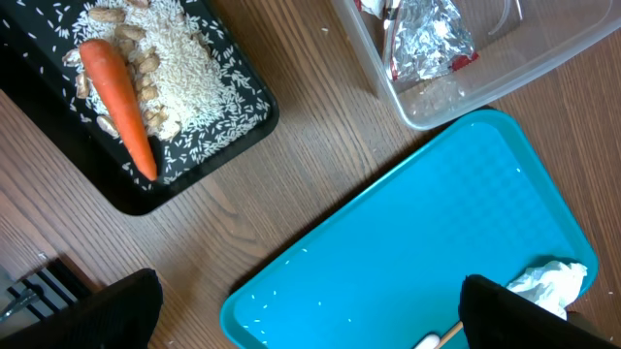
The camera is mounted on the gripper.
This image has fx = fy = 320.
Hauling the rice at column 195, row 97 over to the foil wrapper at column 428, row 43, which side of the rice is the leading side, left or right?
Right
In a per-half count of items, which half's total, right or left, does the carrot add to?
Left
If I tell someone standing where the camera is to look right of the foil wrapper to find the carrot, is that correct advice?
No
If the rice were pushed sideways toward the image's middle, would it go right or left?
Right
